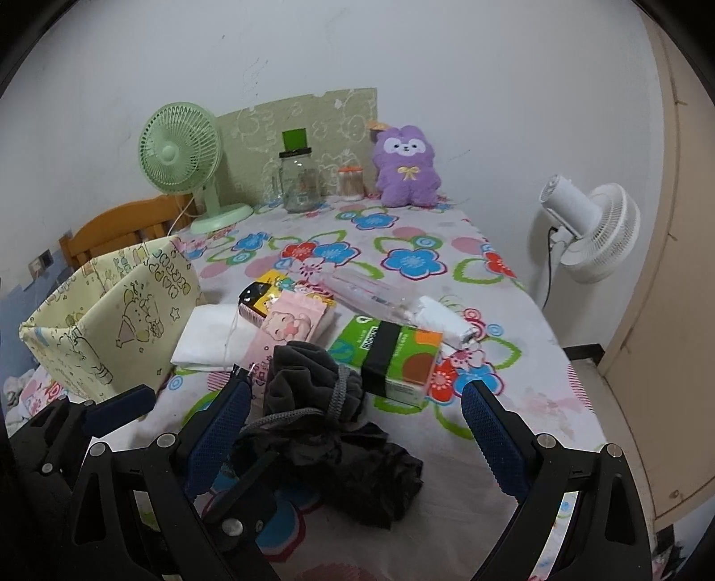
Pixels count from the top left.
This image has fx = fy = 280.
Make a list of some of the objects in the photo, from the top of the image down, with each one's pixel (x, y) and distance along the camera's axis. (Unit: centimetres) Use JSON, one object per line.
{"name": "green fan", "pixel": [180, 149], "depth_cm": 40.5}
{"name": "purple plush toy", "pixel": [403, 157], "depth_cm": 50.8}
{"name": "glass jar", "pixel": [297, 174], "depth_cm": 52.2}
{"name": "clear plastic bag", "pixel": [381, 301], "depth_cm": 23.0}
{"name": "pink packet", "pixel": [293, 316], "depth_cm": 20.5}
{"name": "green box", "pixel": [415, 353], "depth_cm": 17.9}
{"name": "black plastic bag", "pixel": [372, 479], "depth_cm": 11.1}

